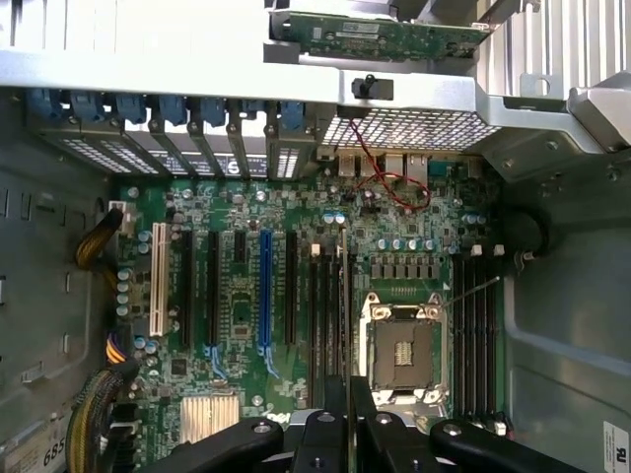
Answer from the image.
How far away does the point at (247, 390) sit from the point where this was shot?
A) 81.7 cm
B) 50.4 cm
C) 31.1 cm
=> C
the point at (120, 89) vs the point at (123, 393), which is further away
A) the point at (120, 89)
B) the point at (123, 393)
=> B
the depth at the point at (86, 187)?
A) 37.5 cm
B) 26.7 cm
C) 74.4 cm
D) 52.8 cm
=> B
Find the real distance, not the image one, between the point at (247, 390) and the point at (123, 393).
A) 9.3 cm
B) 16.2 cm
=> A
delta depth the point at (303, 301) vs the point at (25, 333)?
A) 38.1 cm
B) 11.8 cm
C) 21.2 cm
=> B
